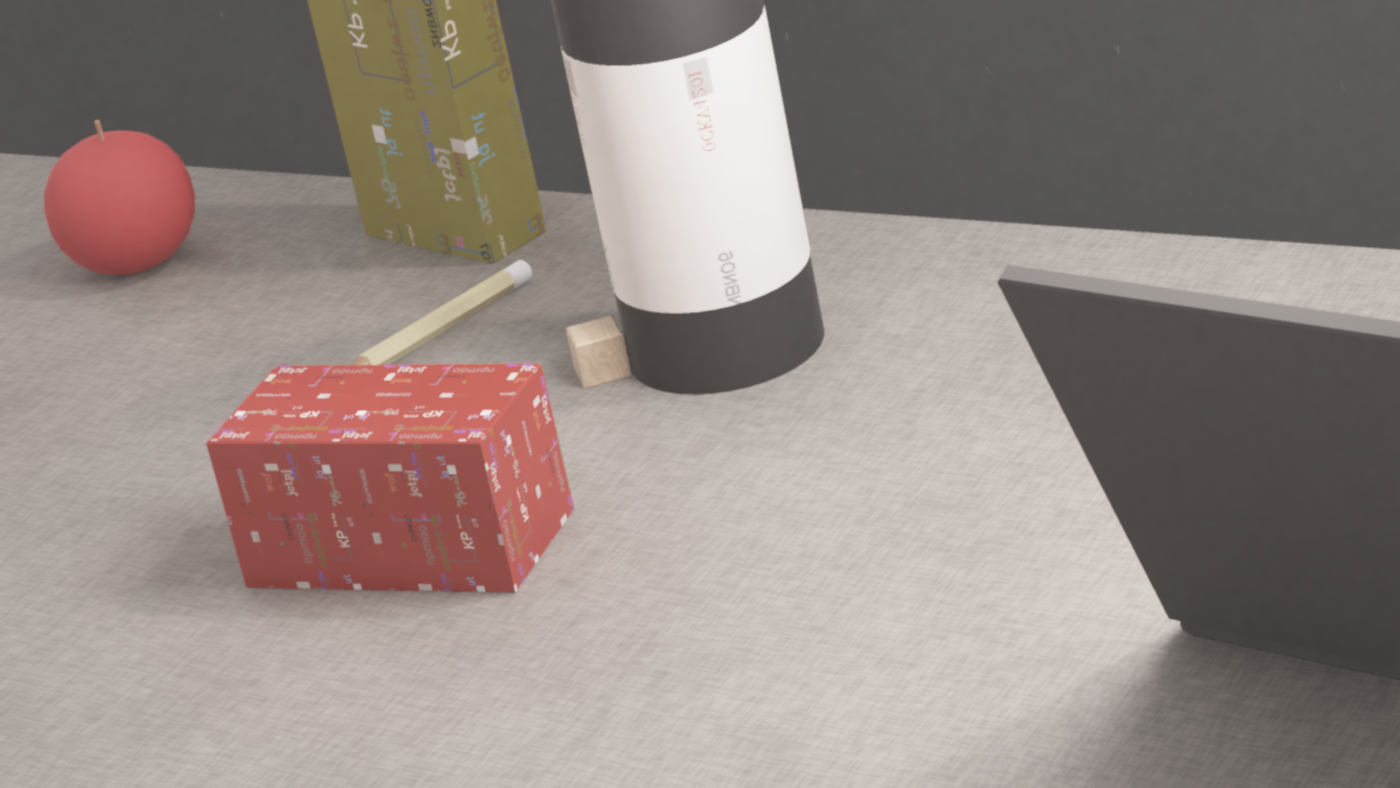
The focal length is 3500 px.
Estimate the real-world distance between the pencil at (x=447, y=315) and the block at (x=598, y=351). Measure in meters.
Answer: 0.11
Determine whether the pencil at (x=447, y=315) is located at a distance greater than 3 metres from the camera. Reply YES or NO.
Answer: NO.
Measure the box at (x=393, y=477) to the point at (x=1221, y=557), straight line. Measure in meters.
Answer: 0.35
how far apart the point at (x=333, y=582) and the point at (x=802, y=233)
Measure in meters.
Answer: 0.26
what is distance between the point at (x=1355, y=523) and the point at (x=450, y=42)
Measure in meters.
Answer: 0.62
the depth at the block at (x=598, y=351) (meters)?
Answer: 1.54
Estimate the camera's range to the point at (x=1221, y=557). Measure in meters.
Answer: 1.22
